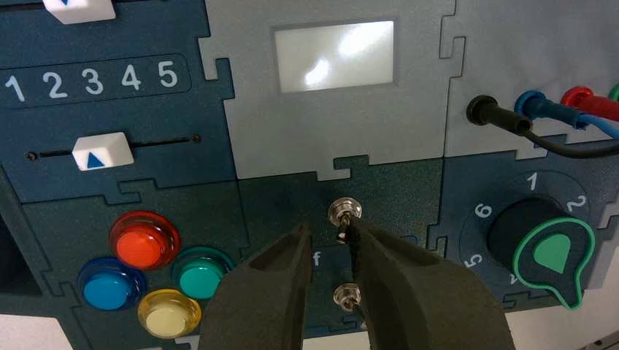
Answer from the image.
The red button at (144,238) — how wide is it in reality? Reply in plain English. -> The red button at (144,238): about 32 millimeters.
